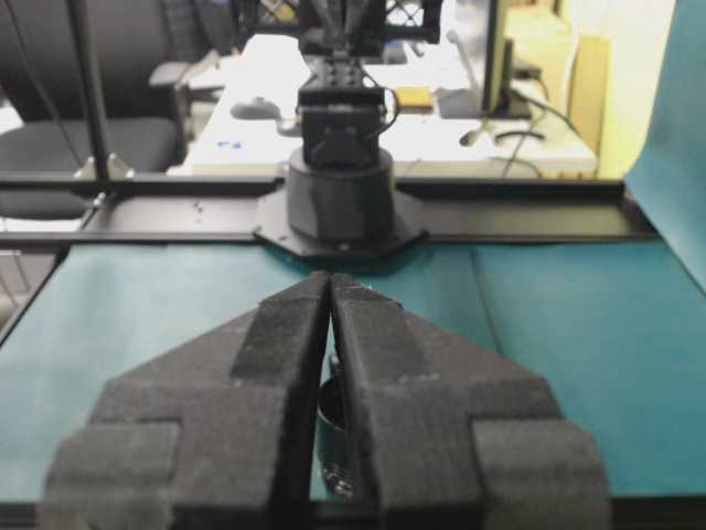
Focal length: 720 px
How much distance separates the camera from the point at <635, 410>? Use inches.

20.8 inches

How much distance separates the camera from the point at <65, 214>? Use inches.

56.3 inches

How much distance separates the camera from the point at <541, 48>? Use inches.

69.2 inches

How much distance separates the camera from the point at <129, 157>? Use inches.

66.0 inches

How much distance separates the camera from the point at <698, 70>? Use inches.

24.4 inches

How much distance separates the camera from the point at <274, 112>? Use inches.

46.5 inches

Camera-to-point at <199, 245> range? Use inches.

29.5 inches

